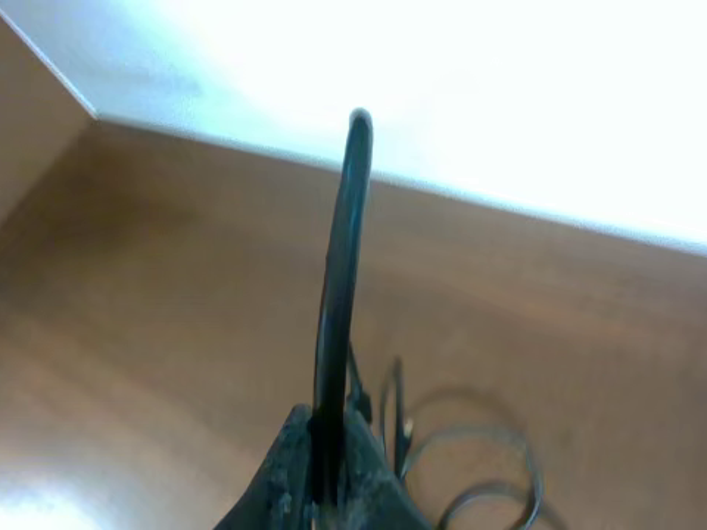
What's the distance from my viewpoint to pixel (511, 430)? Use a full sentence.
Seen from the camera, pixel (511, 430) lies at a depth of 0.506m.
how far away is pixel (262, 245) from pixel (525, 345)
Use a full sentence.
Measured point to point, pixel (525, 345) and pixel (262, 245) are 0.392m apart.
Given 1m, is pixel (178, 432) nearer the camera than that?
Yes.
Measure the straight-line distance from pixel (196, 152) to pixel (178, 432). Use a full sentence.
The direct distance between pixel (196, 152) and pixel (178, 432) works out to 0.507m.
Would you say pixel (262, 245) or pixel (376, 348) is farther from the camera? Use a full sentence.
Of pixel (262, 245) and pixel (376, 348), the more distant from the viewpoint is pixel (262, 245).
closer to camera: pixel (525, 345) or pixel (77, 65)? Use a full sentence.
In this photo, of pixel (525, 345) and pixel (77, 65), the one closer to the camera is pixel (525, 345).
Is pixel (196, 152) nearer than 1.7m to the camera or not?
Yes.
